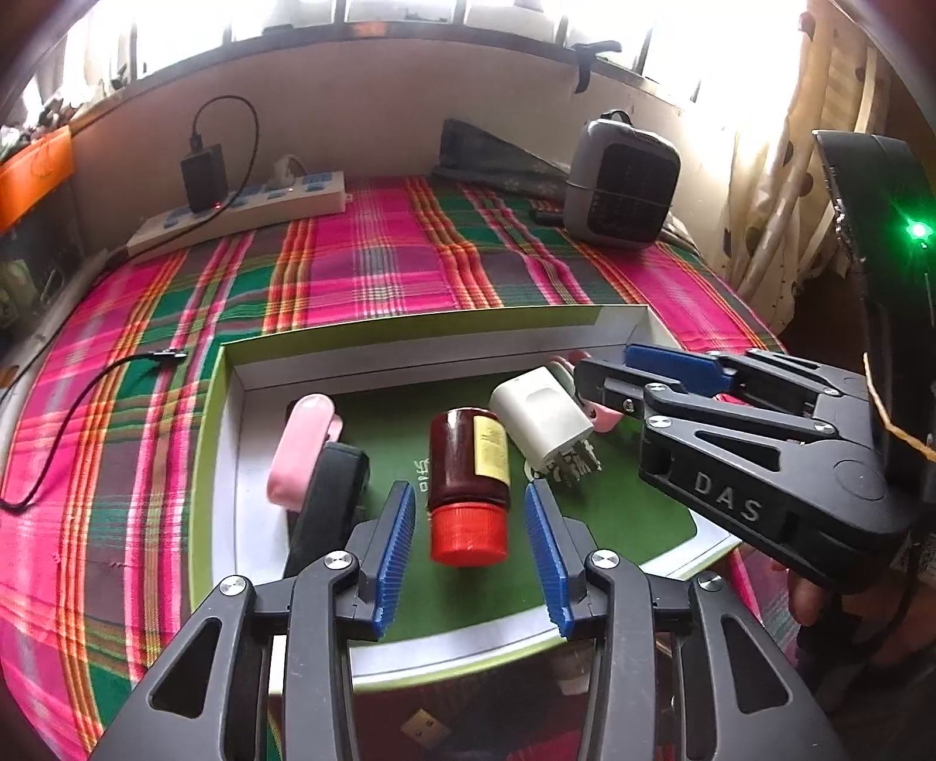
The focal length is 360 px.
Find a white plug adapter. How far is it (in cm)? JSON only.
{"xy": [544, 421], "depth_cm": 15.4}
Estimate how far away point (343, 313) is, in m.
0.215
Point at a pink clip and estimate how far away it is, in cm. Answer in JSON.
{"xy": [313, 424], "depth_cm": 13.4}
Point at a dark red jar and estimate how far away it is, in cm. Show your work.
Pixel: (469, 474)
Edges: (429, 486), (509, 489)
Size in the image = √((509 − 429)² + (489 − 486)²) = 80 px
Physical size ≈ 2.8 cm
Distance = focal length × physical size / size in the image = 360 × 2.8 / 80 = 12.6 cm
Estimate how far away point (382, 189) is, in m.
0.362
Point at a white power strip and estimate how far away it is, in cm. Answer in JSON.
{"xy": [316, 194], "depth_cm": 28.9}
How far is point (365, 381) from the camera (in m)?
0.180
